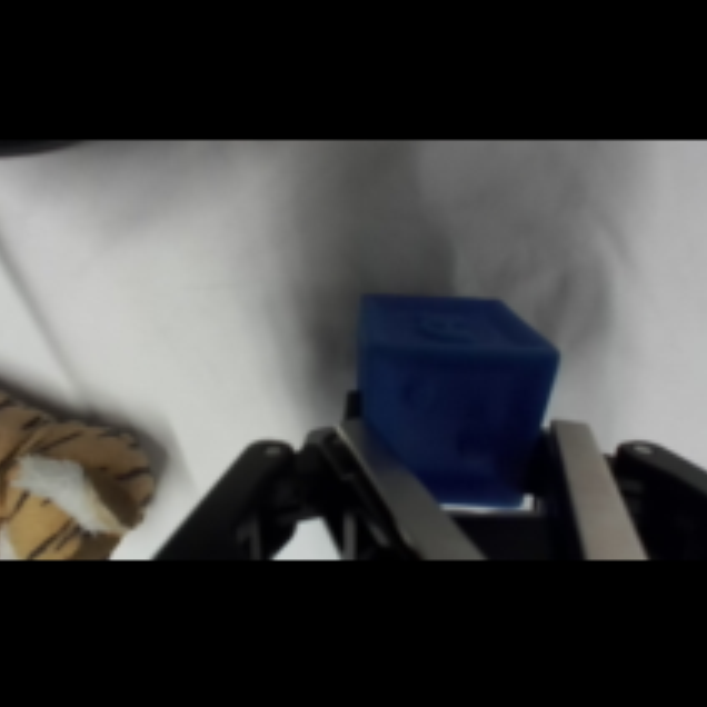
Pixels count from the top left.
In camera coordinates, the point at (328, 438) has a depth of 4.5 inches.
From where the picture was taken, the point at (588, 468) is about 3.7 inches away.
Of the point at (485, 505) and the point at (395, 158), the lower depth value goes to the point at (485, 505).
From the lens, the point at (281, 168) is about 6.0 inches away.
